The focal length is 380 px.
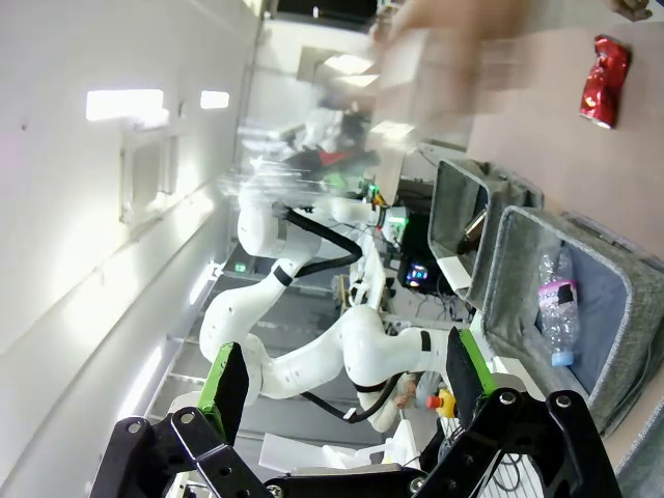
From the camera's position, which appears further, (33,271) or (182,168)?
(182,168)

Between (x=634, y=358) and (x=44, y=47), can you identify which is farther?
(x=44, y=47)

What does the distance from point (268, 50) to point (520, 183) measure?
5660mm

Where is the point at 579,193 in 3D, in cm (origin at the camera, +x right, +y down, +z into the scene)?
(37.1, -9.5, 47.6)

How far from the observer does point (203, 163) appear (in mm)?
4225

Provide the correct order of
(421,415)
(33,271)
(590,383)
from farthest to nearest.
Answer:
(33,271) > (421,415) > (590,383)

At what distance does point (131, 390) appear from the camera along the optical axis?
2794 millimetres

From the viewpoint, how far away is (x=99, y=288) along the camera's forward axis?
7.416 ft

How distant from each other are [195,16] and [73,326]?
2.998 meters

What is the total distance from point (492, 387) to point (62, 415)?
8.436 ft

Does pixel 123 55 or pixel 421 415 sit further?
pixel 123 55

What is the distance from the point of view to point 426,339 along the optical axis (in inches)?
35.80

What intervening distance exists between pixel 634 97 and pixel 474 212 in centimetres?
51.6

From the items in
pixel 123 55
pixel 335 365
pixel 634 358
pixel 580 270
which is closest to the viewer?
pixel 634 358

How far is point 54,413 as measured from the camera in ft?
5.505

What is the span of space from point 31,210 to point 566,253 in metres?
2.132

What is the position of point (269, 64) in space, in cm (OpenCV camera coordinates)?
(-97.6, -296.9, 526.5)

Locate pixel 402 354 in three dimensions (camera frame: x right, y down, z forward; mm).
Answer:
(169, 237, 885)

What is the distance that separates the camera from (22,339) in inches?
56.66

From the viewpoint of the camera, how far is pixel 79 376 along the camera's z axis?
200.5cm

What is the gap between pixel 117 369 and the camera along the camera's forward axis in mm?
2568

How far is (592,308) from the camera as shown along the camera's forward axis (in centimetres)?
41.3

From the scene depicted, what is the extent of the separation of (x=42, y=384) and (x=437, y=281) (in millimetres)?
2614
